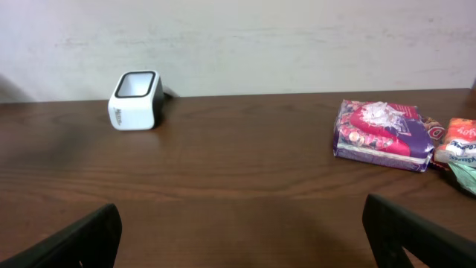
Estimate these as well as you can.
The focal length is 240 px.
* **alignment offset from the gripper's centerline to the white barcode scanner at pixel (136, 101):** left by 18.7 centimetres / down by 6.2 centimetres
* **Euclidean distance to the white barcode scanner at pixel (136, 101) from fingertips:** 40.9 centimetres
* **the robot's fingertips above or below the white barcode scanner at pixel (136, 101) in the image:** below
